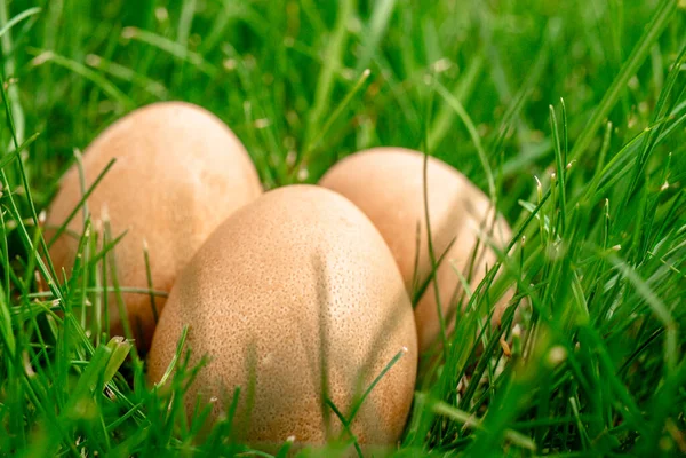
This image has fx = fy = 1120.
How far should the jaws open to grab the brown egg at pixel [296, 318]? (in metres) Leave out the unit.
0.045
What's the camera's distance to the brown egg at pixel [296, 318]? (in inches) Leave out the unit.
7.1
